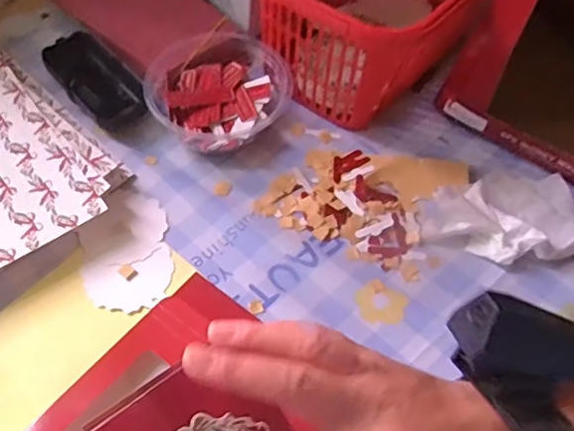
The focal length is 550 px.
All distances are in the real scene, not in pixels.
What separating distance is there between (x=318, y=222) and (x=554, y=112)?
0.964ft

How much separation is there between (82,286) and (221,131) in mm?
171

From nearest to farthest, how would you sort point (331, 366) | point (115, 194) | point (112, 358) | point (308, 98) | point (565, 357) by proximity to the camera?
point (331, 366) → point (565, 357) → point (112, 358) → point (115, 194) → point (308, 98)

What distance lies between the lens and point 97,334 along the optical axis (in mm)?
373

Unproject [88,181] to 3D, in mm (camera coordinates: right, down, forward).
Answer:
(-156, -26, 419)

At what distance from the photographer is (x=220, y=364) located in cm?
23.8

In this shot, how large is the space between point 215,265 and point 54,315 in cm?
12.7

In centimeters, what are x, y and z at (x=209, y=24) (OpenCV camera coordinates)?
(-7.8, -17.3, 54.6)

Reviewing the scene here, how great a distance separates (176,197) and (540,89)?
0.376 metres

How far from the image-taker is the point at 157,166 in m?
0.466

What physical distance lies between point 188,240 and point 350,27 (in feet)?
0.600

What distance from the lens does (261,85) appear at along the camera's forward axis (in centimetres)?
49.8

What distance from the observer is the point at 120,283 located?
1.305ft

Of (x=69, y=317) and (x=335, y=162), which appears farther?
(x=335, y=162)

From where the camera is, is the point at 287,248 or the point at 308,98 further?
the point at 308,98

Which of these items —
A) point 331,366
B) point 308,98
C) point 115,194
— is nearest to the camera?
point 331,366

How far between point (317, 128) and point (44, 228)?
246mm

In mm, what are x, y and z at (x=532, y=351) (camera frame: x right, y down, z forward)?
(114, 68, 288)

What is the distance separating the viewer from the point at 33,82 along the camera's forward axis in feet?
1.652

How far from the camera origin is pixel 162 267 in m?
0.412

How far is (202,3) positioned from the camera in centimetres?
55.8

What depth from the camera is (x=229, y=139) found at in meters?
0.460

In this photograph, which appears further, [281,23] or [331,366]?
[281,23]
